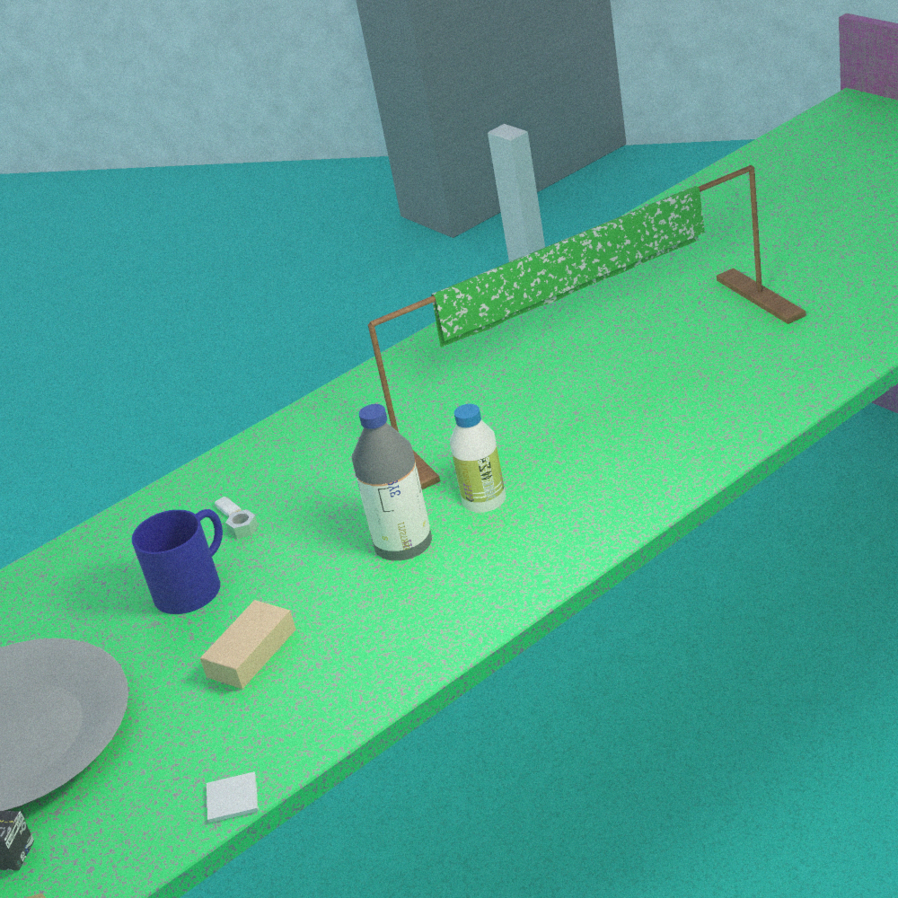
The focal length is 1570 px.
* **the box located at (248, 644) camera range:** 1.7 metres
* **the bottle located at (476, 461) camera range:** 1.8 metres
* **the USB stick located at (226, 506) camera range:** 1.9 metres
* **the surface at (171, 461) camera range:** 3.2 metres
